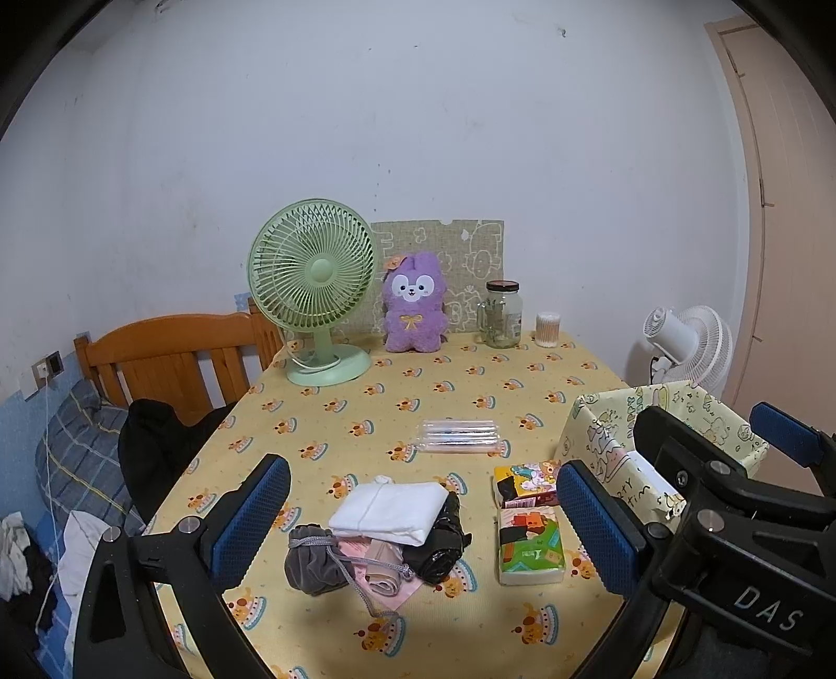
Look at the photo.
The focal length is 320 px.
the yellow patterned cloth at <344, 434> depth value (millimetres):
432
the purple plush toy at <413, 288> - width (millimetres):
123
camera-to-purple plush toy at <413, 288> distance (millimetres):
678
